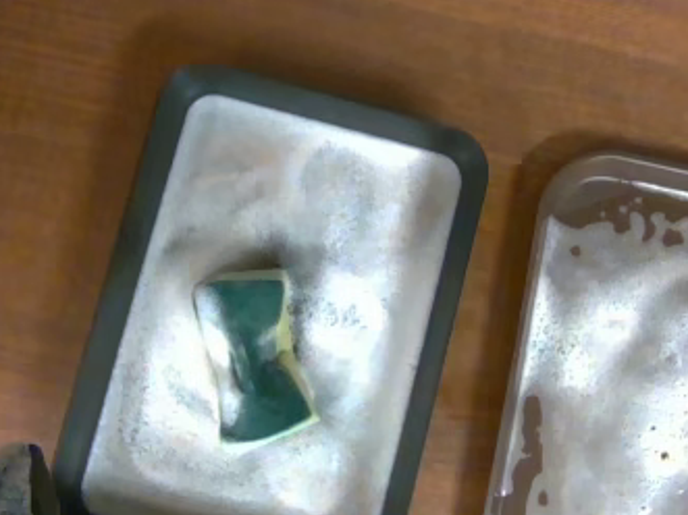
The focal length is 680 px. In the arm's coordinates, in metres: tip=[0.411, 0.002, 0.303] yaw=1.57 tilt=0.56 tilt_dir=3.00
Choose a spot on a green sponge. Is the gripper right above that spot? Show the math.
Green sponge: at (244, 300)
Spot straight below the gripper: (339, 350)
Error right in the image ~ -0.054 m
Error up in the image ~ 0.028 m
Image right, in the arm's axes = (cos(yaw), sin(yaw)) = (cos(1.57), sin(1.57)) = (0.001, 1.000)
Image up, in the arm's axes = (-sin(yaw), cos(yaw)) = (-1.000, 0.001)
Move = error right * image right + error up * image up = -0.054 * (0.001, 1.000) + 0.028 * (-1.000, 0.001) = (-0.028, -0.054) m
New position = tip + move = (0.411, 0.002) + (-0.028, -0.054) = (0.383, -0.052) m
Length of the move = sqrt((-0.028)**2 + (-0.054)**2) = 0.061 m
Lined up (within 0.02 m)? 0.061 >= 0.02, so no
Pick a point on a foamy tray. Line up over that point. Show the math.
Foamy tray: at (327, 187)
Spot straight below the gripper: (339, 350)
Error right in the image ~ -0.010 m
Error up in the image ~ 0.097 m
Image right, in the arm's axes = (cos(yaw), sin(yaw)) = (cos(1.57), sin(1.57)) = (0.001, 1.000)
Image up, in the arm's axes = (-sin(yaw), cos(yaw)) = (-1.000, 0.001)
Move = error right * image right + error up * image up = -0.010 * (0.001, 1.000) + 0.097 * (-1.000, 0.001) = (-0.097, -0.010) m
New position = tip + move = (0.411, 0.002) + (-0.097, -0.010) = (0.314, -0.008) m
Length of the move = sqrt((-0.097)**2 + (-0.010)**2) = 0.098 m
Lined up before moving (within 0.02 m)? 0.098 >= 0.02, so no
